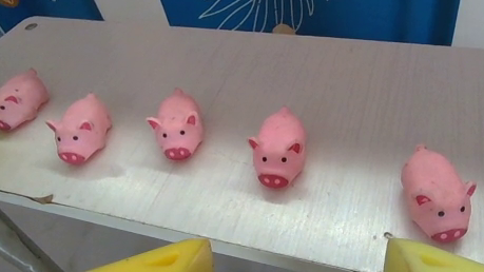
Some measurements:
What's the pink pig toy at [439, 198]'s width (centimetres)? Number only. 4.2
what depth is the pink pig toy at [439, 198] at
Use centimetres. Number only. 20.3
